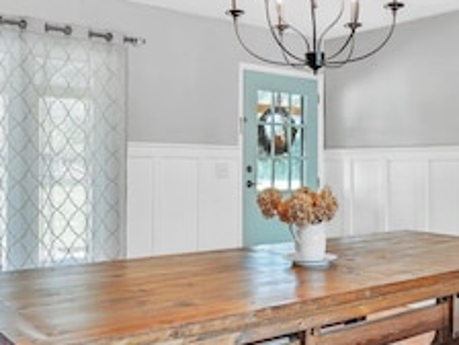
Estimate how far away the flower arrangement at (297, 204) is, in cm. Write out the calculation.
Edges: (256, 204), (338, 203)
Actual size ≈ 33.8 cm
Size in the image = √((338 - 256)² + (204 - 203)²) = 82 px
Focal length ≈ 590 px
Distance from the camera = focal length · actual size / size in the image = 590 · 33.8 / 82 = 243.2 cm
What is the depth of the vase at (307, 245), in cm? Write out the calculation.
Edges: (309, 223), (309, 263)
Actual size ≈ 16.5 cm
Size in the image = 263 - 223 = 40 px
Distance from the camera = focal length · actual size / size in the image = 590 · 16.5 / 40 = 243.4 cm
